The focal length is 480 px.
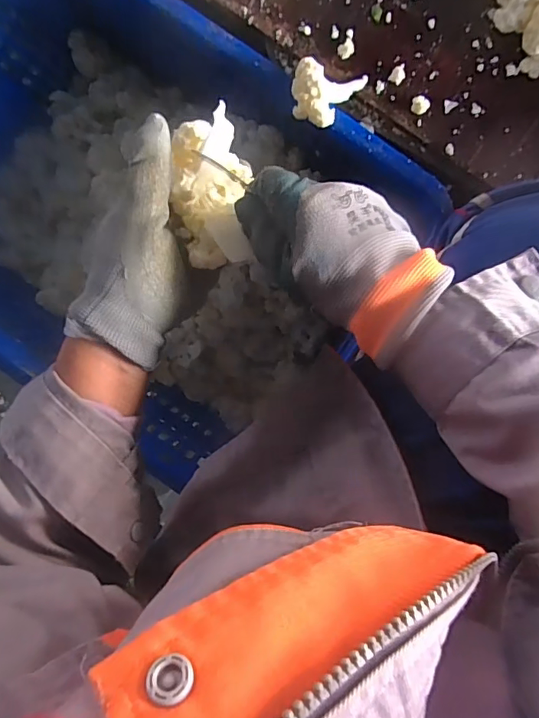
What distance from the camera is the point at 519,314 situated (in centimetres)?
26.4

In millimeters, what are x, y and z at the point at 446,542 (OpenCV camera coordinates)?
(72, 75, 195)

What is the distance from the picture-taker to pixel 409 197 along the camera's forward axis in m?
0.407

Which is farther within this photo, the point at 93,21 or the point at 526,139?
the point at 93,21

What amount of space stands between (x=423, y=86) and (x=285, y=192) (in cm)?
19.2

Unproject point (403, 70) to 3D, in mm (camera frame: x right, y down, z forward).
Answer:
(106, -228, 377)

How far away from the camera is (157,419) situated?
0.544m

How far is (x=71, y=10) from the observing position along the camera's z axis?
0.570m

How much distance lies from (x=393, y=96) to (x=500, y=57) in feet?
0.276

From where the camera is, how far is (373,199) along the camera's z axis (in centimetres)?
29.3

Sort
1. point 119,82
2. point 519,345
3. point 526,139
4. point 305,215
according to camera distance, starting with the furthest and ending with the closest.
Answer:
point 119,82, point 526,139, point 305,215, point 519,345

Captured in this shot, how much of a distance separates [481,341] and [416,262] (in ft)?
0.191

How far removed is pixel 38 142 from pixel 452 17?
1.542 feet

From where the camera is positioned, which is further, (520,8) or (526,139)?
(526,139)

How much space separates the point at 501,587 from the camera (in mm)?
259

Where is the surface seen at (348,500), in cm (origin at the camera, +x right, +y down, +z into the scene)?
(4.9, 8.8, 29.6)

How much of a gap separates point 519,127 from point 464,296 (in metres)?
0.208

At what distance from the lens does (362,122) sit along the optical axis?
0.404 metres

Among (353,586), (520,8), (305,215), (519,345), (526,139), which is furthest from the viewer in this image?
(526,139)

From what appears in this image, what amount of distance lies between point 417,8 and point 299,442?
349 mm

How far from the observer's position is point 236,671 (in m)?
0.129

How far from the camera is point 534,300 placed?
27.6 centimetres

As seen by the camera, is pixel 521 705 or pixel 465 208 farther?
pixel 465 208
